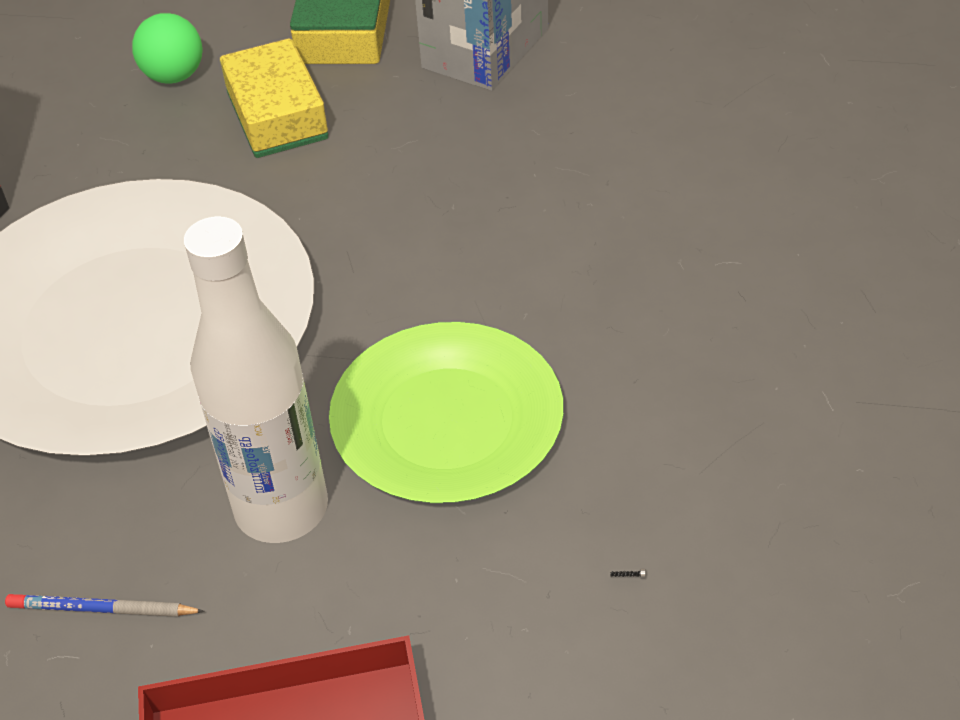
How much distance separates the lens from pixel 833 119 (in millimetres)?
1133

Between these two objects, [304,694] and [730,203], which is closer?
[304,694]

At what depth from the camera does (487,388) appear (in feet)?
3.15

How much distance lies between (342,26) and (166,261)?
0.27 meters

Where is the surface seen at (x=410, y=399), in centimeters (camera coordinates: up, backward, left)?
(-2.6, -95.5, 4.6)

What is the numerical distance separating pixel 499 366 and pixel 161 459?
230mm

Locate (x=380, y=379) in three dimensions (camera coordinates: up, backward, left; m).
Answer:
(-0.013, -0.961, 0.066)

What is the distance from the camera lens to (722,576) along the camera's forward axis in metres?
0.86

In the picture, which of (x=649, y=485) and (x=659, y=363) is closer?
(x=649, y=485)

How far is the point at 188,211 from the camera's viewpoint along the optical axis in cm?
107.5

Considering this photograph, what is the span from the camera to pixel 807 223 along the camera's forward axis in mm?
1056

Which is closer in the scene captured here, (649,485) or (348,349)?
(649,485)

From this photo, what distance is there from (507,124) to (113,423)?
40.4 centimetres

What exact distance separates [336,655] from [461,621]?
0.268ft

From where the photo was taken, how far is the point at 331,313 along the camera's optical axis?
40.05 inches

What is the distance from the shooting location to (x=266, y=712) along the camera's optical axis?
0.81m

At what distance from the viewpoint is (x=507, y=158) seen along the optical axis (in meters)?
1.12

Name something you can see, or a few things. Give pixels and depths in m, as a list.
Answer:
- plate (446, 412): 0.946 m
- pen (99, 605): 0.855 m
